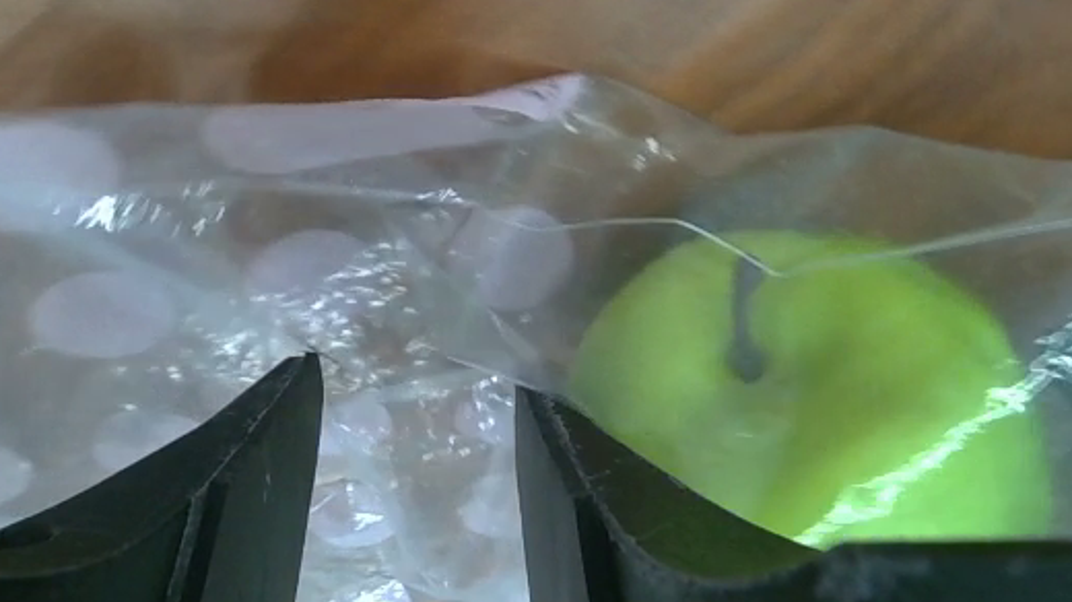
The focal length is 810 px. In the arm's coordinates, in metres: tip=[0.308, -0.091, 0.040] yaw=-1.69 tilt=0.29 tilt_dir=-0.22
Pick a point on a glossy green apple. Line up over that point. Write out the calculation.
Glossy green apple: pixel (769, 444)
Where the gripper would land: (416, 300)
Error right in the image: about 0.073 m
Error up in the image: about -0.023 m
Image right, in the arm's axes = (cos(yaw), sin(yaw)) = (cos(-1.69), sin(-1.69)) = (-0.119, -0.993)
Image up, in the arm's axes = (-sin(yaw), cos(yaw)) = (0.993, -0.119)
Move = error right * image right + error up * image up = 0.073 * (-0.119, -0.993) + (-0.023) * (0.993, -0.119) = (-0.032, -0.070) m
Goal = tip + move = (0.308, -0.091) + (-0.032, -0.070) = (0.276, -0.161) m
Distance to move = sqrt((-0.032)^2 + (-0.070)^2) = 0.077 m
Already lined up (within 0.02 m)? 0.077 >= 0.02, so no
